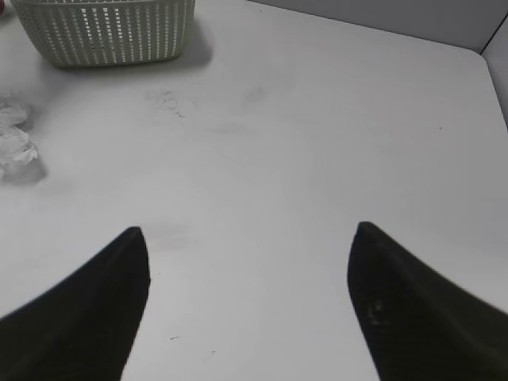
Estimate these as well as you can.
What's the horizontal offset of the basket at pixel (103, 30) from the tool tip in this view? A rough figure will do. Tell me briefly. From here, 159 mm left.
side-to-side offset of the twisted scrap from fingertips
A rough figure will do. Tell me briefly. From here, 220 mm left.
After a 600 mm push forward along its pointing axis, is the end effector still shy of the basket? No.
How far does the hand have to reach forward to get level with the twisted scrap? A rough figure will do. Tell me briefly. Roughly 258 mm.
Which vertical adjustment, up or down in the camera picture, aims the jaws straight at the basket? Tell me briefly. That's a move up.
